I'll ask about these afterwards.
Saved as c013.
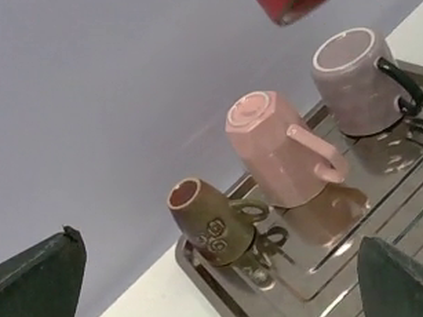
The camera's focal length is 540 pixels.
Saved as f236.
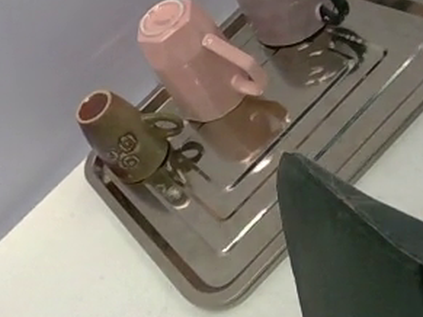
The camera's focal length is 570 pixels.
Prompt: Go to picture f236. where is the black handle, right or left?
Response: Right.

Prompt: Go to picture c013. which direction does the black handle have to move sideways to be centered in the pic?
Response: Left.

